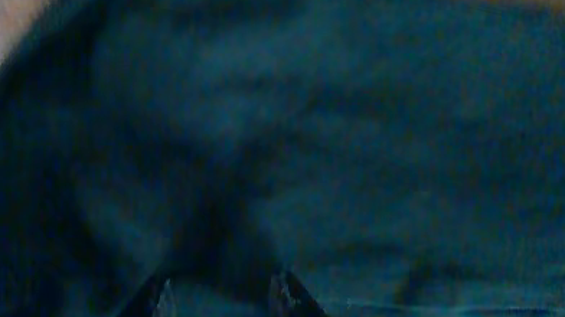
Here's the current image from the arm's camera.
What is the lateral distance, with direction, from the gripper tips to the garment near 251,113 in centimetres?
It's 0.8 centimetres to the right.
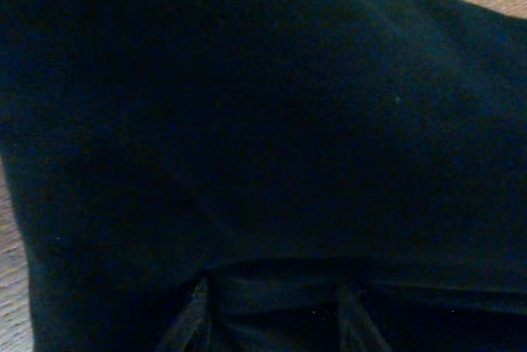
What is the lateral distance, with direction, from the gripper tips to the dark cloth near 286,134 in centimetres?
It's 0.5 centimetres to the right.
